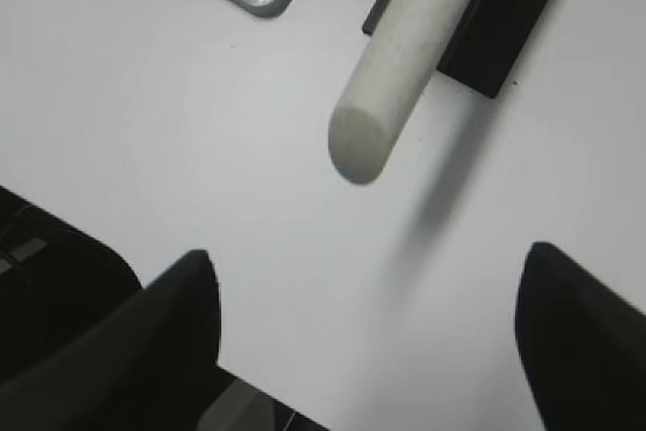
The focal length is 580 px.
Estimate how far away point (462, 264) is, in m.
0.292
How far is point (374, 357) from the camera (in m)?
0.289
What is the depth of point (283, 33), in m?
0.303
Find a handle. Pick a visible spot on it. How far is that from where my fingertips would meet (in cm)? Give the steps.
Where the fingertips would meet: pixel (370, 294), depth: about 12.1 cm
Handle: pixel (409, 42), depth: about 15.2 cm
Forward = object depth - fingertip depth = 15.2 - 12.1 = 3.1 cm
Right of the fingertips: about 1.0 cm
Down from the fingertips: about -5.9 cm
Straight-line distance = sqrt(forward^2 + right^2 + down^2) = sqrt(3.1^2 + 1.0^2 + (-5.9)^2) = 6.7 cm
